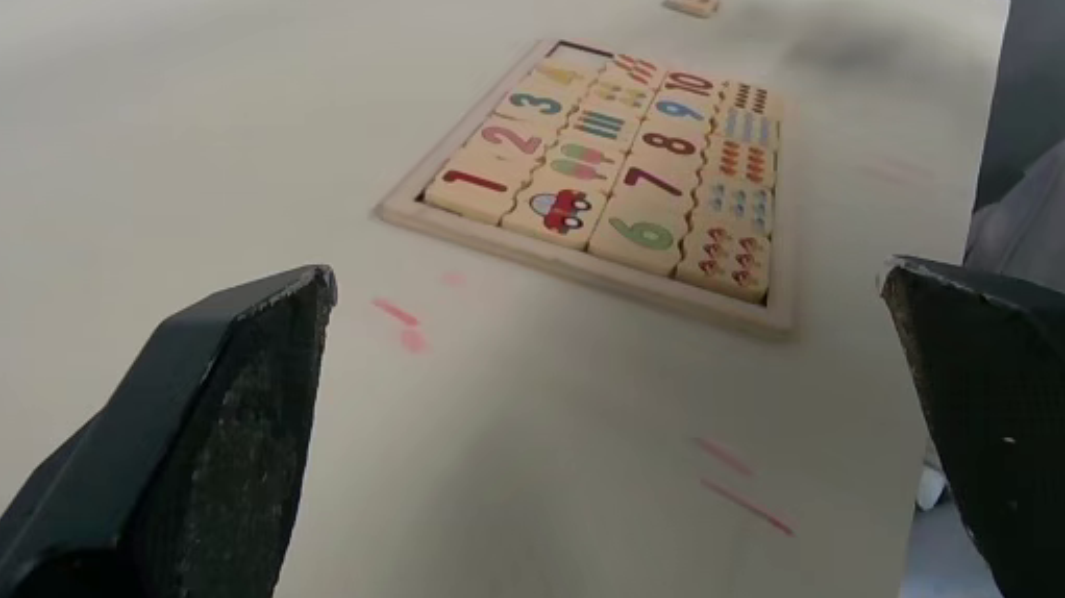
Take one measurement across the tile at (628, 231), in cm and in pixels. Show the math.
True span ≈ 2.8 cm
Endpoints: (599, 223), (679, 247)
Span in pixels = sqrt((679 - 599)^2 + (247 - 223)^2) = 84 px
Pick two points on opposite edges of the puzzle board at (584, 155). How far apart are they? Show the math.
True span ≈ 13.3 cm
Endpoints: (464, 119), (791, 219)
Span in pixels = sqrt((791 - 464)^2 + (219 - 119)^2) = 342 px
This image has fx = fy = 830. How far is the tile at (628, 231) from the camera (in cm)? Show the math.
Distance = focal length * true span / span in pixels = 830 * 2.8 / 84 = 27.7 cm
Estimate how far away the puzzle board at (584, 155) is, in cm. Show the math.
Distance = focal length * true span / span in pixels = 830 * 13.3 / 342 = 32.3 cm
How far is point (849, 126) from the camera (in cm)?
40.4
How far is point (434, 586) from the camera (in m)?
0.161
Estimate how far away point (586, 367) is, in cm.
22.5
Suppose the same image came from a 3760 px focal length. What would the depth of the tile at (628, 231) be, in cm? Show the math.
Distance = focal length * true span / span in pixels = 3760 * 2.8 / 84 = 125.3 cm
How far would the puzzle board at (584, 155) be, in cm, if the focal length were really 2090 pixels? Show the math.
Distance = focal length * true span / span in pixels = 2090 * 13.3 / 342 = 81.3 cm
